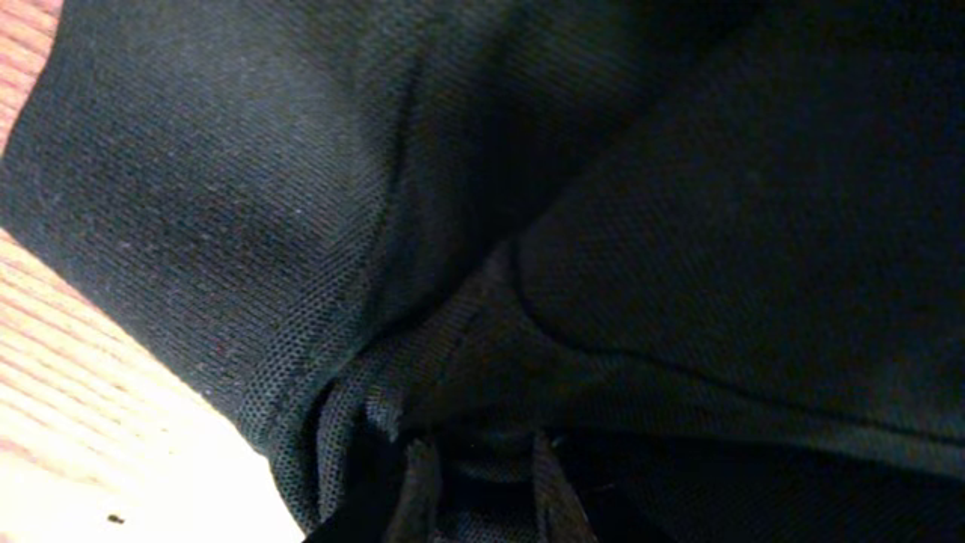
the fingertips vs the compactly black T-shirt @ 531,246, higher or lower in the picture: Lower.
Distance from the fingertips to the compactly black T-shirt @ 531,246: 40 mm.
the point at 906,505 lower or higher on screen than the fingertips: Lower.
